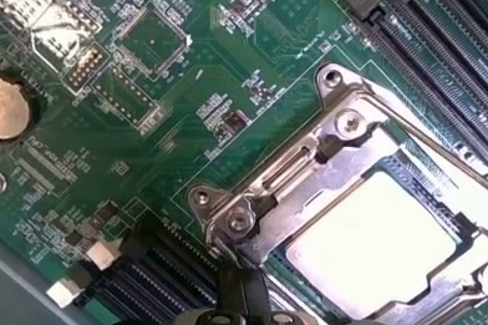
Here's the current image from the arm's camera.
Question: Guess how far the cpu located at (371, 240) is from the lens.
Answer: Approximately 15.4 cm.

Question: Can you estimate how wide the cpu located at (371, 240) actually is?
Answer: Approximately 4.3 cm.

